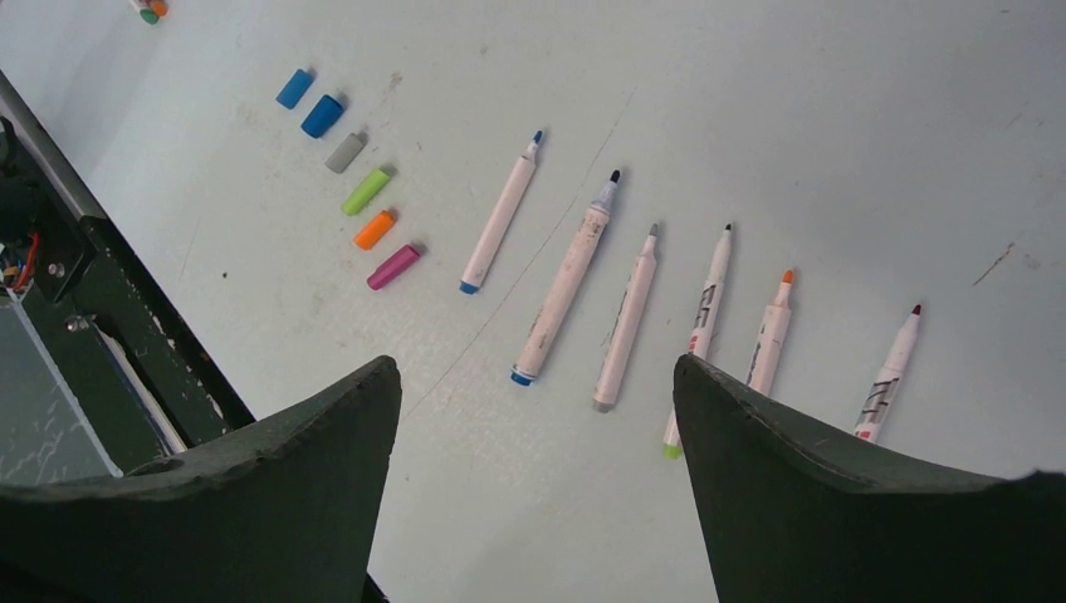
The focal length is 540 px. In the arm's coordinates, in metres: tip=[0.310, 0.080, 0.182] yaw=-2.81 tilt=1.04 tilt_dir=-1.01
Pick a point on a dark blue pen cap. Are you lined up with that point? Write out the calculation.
Dark blue pen cap: at (323, 116)
Spot straight below the gripper: (646, 364)
Error right in the picture ~ -0.228 m
Error up in the picture ~ 0.182 m
Picture right, in the arm's axes = (cos(yaw), sin(yaw)) = (cos(-2.81), sin(-2.81)) = (-0.946, -0.326)
Picture up, in the arm's axes = (-sin(yaw), cos(yaw)) = (0.326, -0.946)
Move = error right * picture right + error up * picture up = -0.228 * (-0.946, -0.326) + 0.182 * (0.326, -0.946) = (0.275, -0.098) m
Goal = tip + move = (0.310, 0.080) + (0.275, -0.098) = (0.585, -0.018) m
Distance to move = sqrt(0.275**2 + (-0.098)**2) = 0.292 m
Lined up (within 0.02 m)? 0.292 >= 0.02, so no
